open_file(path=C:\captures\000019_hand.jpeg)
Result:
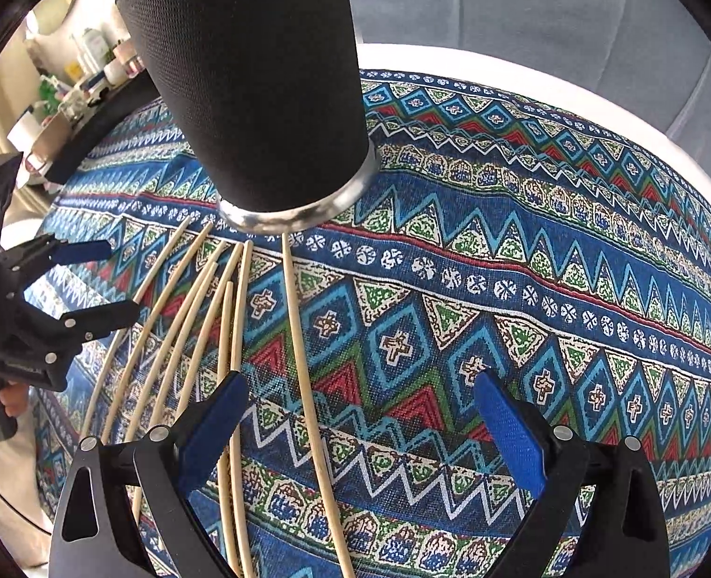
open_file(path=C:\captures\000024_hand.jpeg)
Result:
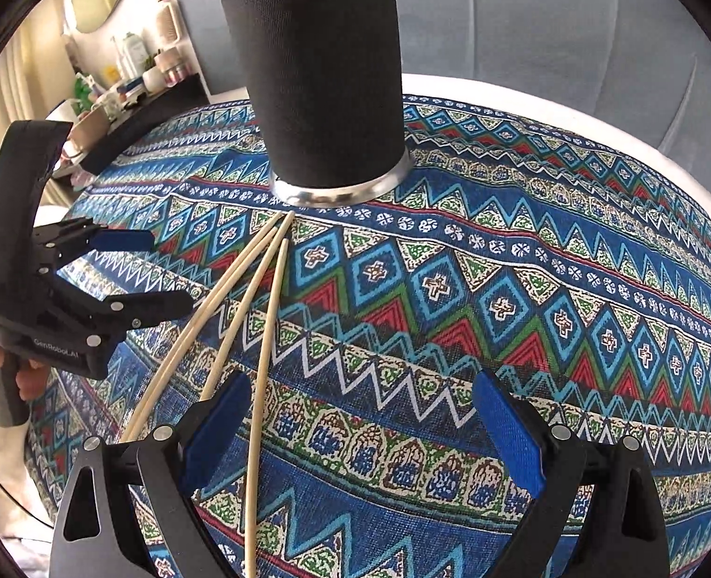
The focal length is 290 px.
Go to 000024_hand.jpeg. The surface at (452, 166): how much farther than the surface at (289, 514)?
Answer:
4.5in
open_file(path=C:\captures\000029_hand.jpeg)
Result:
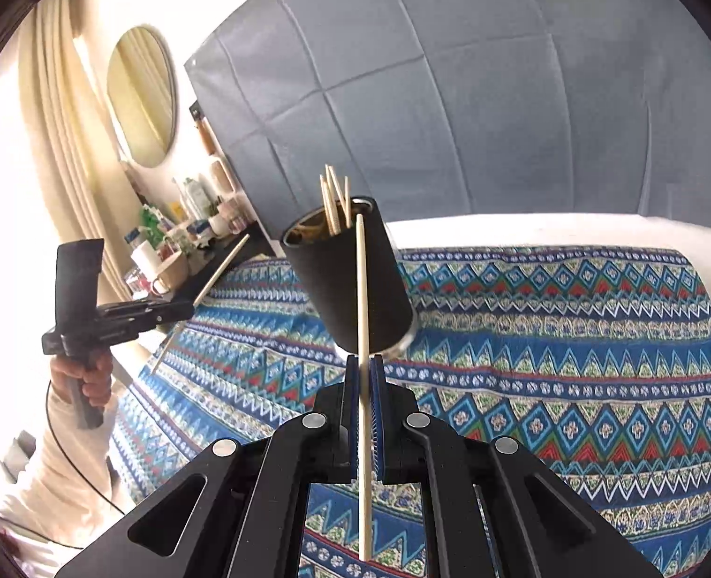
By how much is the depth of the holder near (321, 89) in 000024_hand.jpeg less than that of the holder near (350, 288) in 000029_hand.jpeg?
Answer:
5.8in
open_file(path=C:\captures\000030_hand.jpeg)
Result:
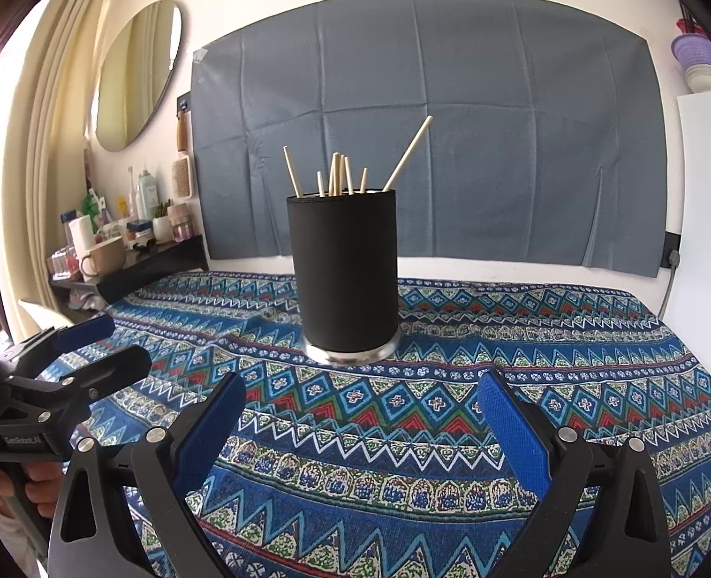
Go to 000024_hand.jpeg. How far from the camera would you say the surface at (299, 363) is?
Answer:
5.2in
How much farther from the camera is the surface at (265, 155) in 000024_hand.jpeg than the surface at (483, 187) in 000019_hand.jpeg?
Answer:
3.7in
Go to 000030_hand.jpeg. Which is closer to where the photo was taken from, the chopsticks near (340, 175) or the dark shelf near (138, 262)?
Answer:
the chopsticks
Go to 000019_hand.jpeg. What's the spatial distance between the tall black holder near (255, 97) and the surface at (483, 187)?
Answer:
5.5in
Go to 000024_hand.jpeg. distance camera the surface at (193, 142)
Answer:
12.8in
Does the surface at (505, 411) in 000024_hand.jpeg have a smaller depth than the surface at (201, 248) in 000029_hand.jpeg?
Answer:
yes
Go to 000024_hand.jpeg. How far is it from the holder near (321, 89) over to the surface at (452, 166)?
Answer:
4.9in
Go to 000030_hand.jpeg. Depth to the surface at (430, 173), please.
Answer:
19.6in
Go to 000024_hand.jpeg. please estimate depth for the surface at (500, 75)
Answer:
11.8in
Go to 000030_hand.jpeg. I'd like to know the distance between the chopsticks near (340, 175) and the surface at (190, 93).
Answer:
25.1in
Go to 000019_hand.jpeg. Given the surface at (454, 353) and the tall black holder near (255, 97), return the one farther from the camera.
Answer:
the surface at (454, 353)
